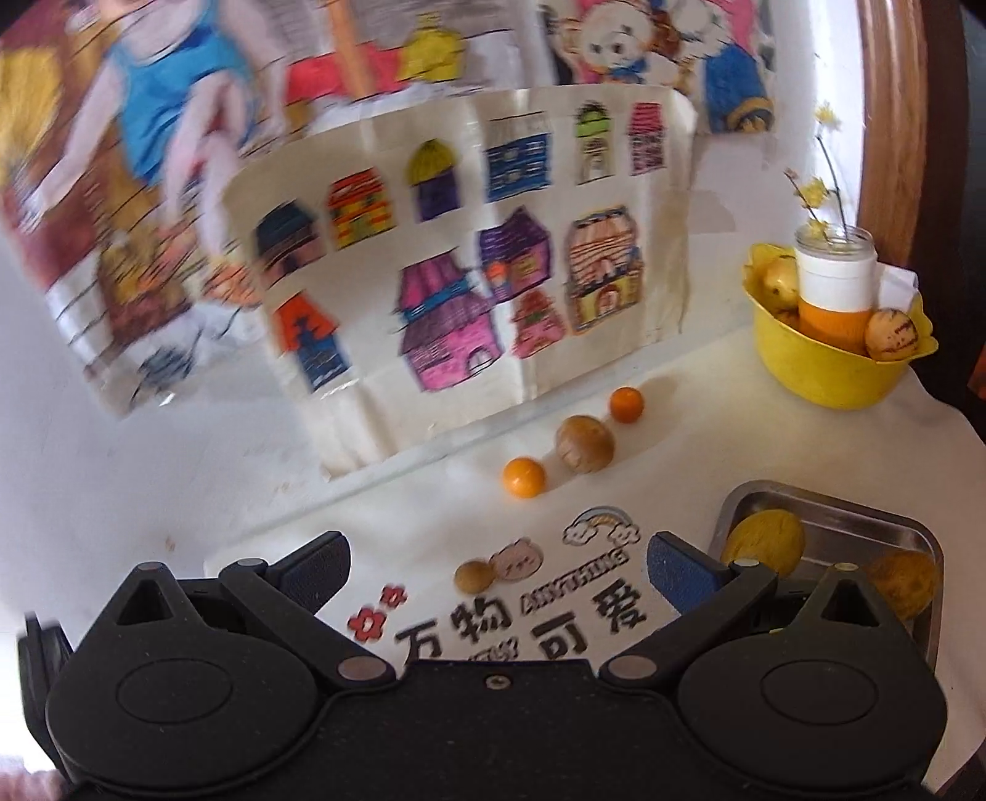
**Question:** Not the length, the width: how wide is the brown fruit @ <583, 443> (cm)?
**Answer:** Maybe 4.9 centimeters.

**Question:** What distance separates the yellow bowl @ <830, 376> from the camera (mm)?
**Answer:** Roughly 330 millimeters from the viewpoint.

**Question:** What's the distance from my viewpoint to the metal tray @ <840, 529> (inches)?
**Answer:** The camera is 11.3 inches from the metal tray @ <840, 529>.

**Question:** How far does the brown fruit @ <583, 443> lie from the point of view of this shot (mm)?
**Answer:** About 366 millimeters from the camera.

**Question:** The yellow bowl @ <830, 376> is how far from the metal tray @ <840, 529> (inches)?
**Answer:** Close to 5.3 inches.

